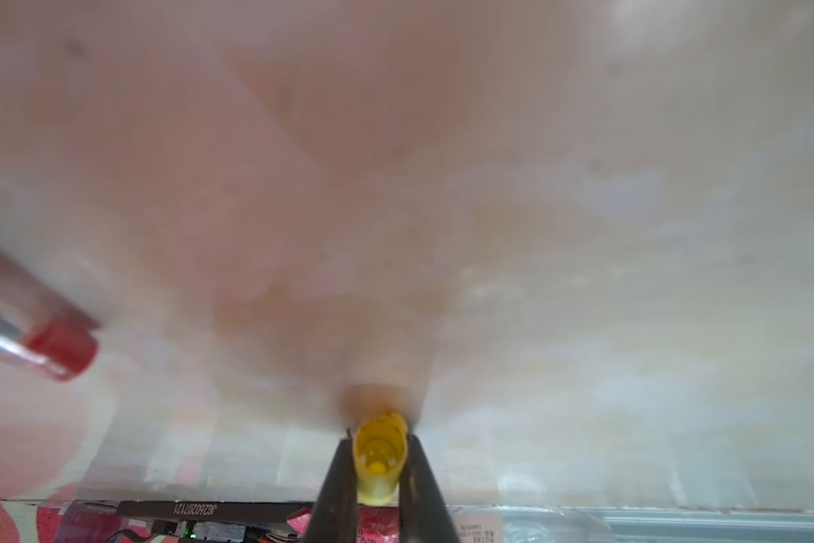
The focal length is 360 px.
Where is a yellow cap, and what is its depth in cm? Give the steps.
Location: (379, 440)
Edge pixels: (380, 415), (380, 504)
Size in the image = 504 − 415 = 89 px
Actual size ≈ 2.1 cm
Depth = focal length × actual size ÷ size in the image = 360 × 2.1 ÷ 89 = 8.5 cm
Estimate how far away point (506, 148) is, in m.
0.032
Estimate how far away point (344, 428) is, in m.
0.097
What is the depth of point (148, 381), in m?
0.082
